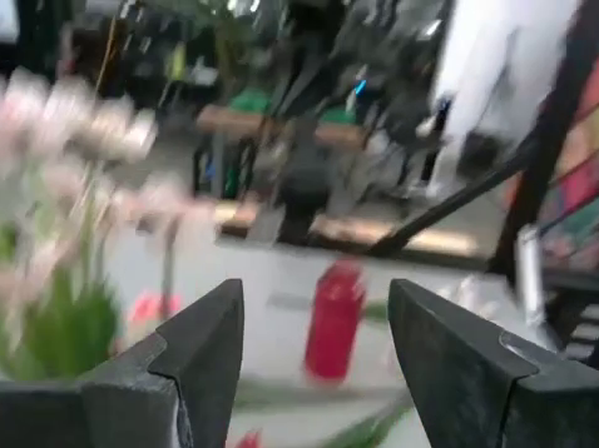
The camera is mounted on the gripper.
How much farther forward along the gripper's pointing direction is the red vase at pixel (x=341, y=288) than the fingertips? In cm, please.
Estimated 27.2 cm.
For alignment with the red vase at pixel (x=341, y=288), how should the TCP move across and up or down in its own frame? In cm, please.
The gripper should go 5.2 cm right and 14.2 cm down.
